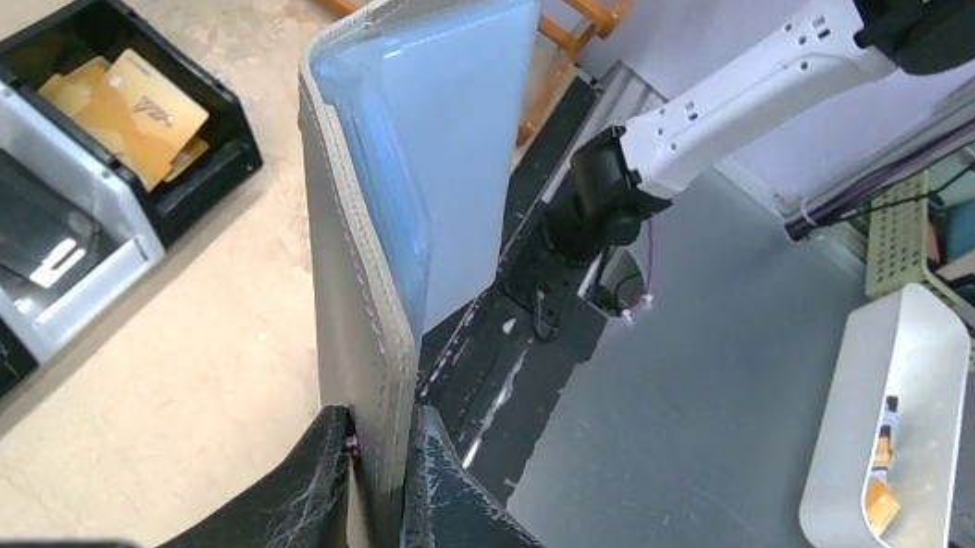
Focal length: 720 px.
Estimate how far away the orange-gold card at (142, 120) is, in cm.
58.4
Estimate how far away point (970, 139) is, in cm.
73.3
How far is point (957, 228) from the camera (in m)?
0.961
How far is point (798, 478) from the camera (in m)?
0.747
